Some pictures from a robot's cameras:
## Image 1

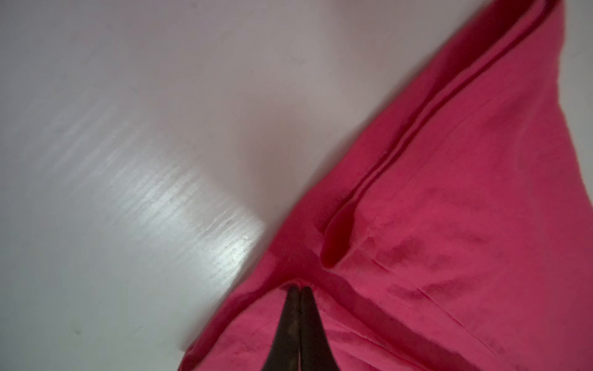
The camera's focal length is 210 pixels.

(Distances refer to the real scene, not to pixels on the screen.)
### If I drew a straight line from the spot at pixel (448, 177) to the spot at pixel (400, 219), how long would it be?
3.1 centimeters.

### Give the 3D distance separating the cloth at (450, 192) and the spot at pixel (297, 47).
10.0 centimeters.

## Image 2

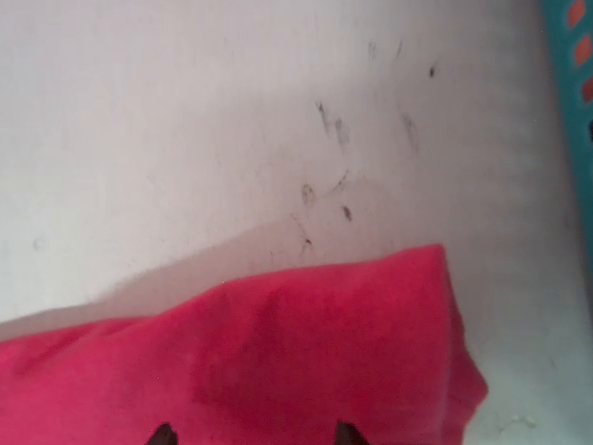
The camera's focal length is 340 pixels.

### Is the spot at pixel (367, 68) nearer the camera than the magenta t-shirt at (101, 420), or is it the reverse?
The magenta t-shirt at (101, 420).

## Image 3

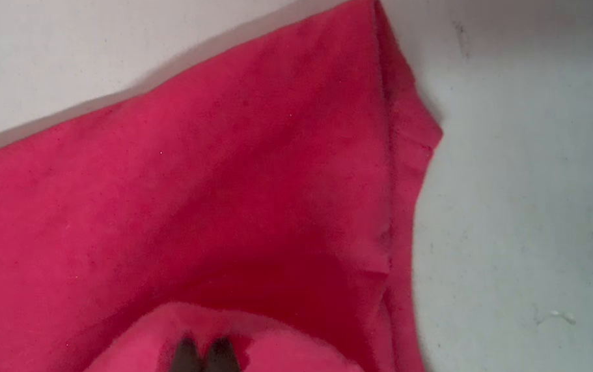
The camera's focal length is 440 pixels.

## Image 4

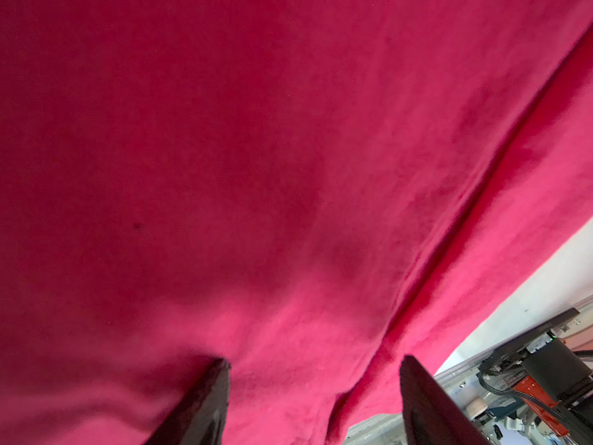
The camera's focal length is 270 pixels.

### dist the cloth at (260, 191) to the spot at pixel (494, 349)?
40.7 centimeters.

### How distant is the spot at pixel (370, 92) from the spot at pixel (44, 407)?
11.0 centimeters.

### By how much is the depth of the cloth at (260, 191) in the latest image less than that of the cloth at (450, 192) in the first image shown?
4.2 centimeters.

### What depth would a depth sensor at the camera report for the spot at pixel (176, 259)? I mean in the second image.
11.5 centimeters.

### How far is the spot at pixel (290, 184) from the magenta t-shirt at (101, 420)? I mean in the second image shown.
10.0 centimeters.

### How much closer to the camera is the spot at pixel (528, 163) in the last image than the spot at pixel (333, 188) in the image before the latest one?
9.3 centimeters.

